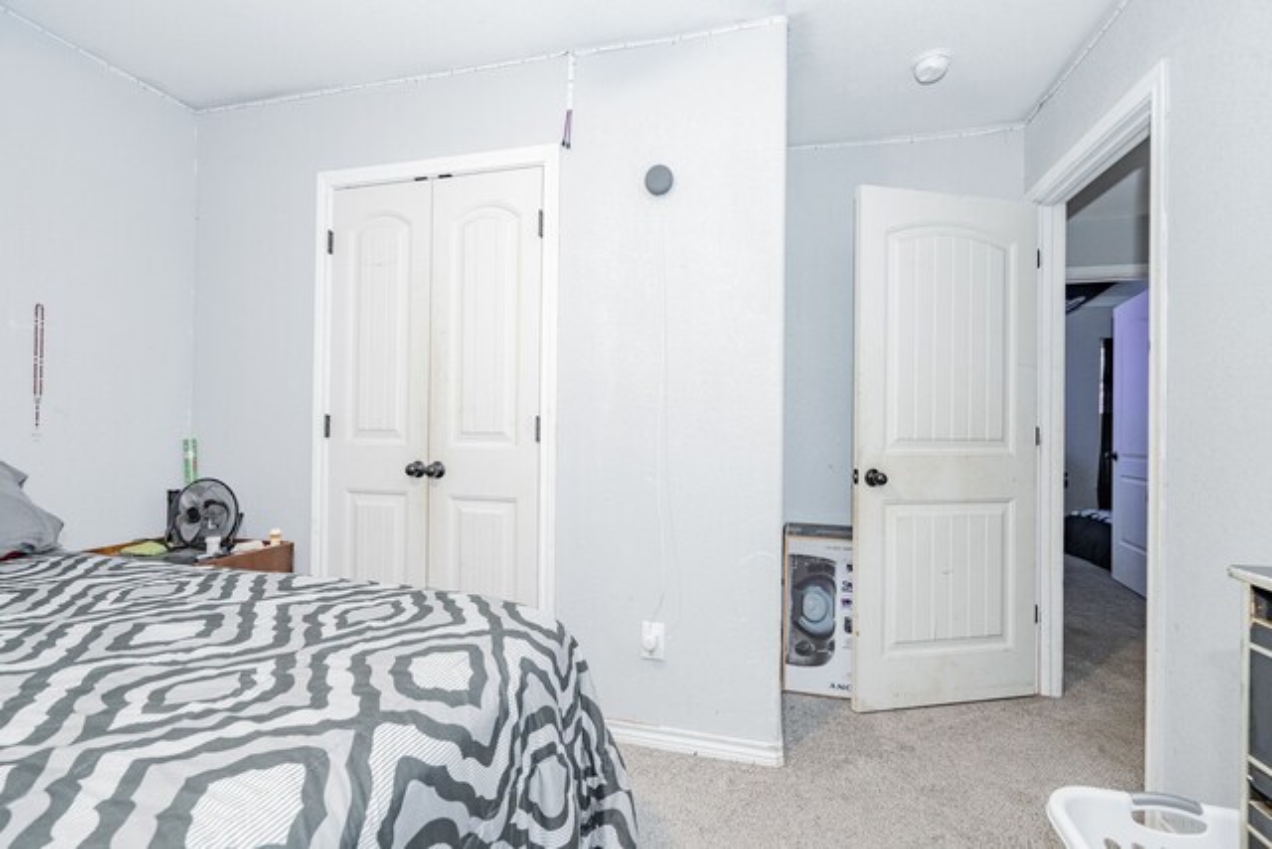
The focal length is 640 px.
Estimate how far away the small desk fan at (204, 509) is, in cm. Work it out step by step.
Opposite edges: (168, 514), (243, 514)
Actual size ≈ 29.5 cm
Size in pixels = 243 − 168 = 75 px
Distance from the camera = focal length × actual size ÷ size in pixels = 640 × 29.5 ÷ 75 = 251.7 cm
